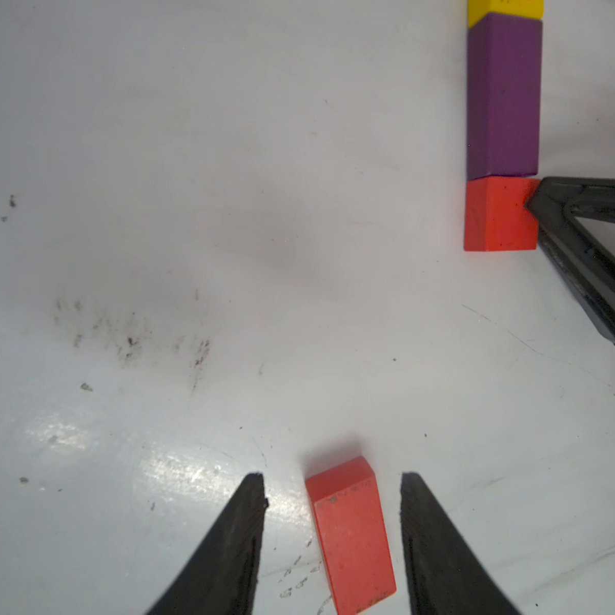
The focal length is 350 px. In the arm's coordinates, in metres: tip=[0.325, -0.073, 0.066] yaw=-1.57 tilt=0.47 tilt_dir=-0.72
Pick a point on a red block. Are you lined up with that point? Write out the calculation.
Red block: at (343, 490)
Spot straight below the gripper: (292, 408)
Gap right in the image ≈ 0.018 m
Gap up in the image ≈ -0.031 m
Image right, in the arm's axes = (cos(yaw), sin(yaw)) = (cos(-1.57), sin(-1.57)) = (0.001, -1.000)
Image up, in the arm's axes = (-sin(yaw), cos(yaw)) = (1.000, 0.001)
Move = gap right × image right + gap up × image up = 0.018 × (0.001, -1.000) + (-0.031) × (1.000, 0.001) = (-0.031, -0.018) m
Goal = tip + move = (0.325, -0.073) + (-0.031, -0.018) = (0.294, -0.091) m
Length of the move = √((-0.031)² + (-0.018)²) = 0.036 m
Lined up (within 0.02 m)? 0.036 ≥ 0.02, so no
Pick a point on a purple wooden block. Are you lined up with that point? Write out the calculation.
Purple wooden block: at (504, 37)
Spot straight below the gripper: (292, 408)
Gap right in the image ≈ 0.086 m
Gap up in the image ≈ 0.144 m
Image right, in the arm's axes = (cos(yaw), sin(yaw)) = (cos(-1.57), sin(-1.57)) = (0.001, -1.000)
Image up, in the arm's axes = (-sin(yaw), cos(yaw)) = (1.000, 0.001)
Move = gap right × image right + gap up × image up = 0.086 × (0.001, -1.000) + 0.144 × (1.000, 0.001) = (0.144, -0.086) m
Goal = tip + move = (0.325, -0.073) + (0.144, -0.086) = (0.469, -0.159) m
Length of the move = √(0.144² + (-0.086)²) = 0.168 m
Lined up (within 0.02 m)? 0.168 ≥ 0.02, so no
